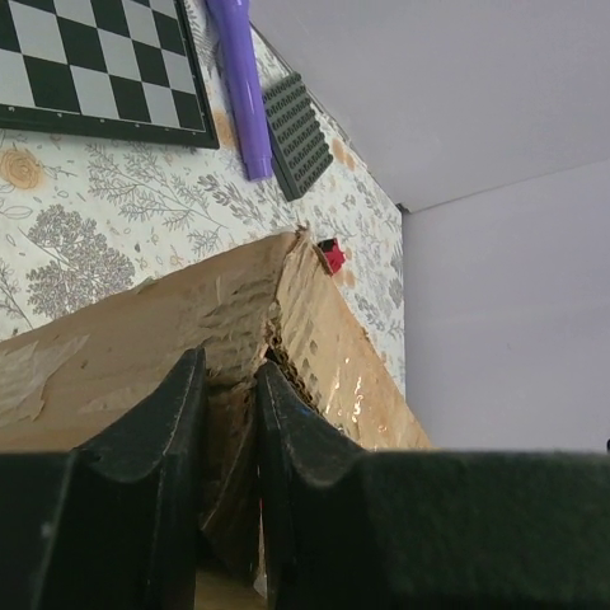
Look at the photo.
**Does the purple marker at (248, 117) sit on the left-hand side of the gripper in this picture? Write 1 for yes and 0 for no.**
0

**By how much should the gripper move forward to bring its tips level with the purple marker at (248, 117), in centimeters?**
41.1 centimeters

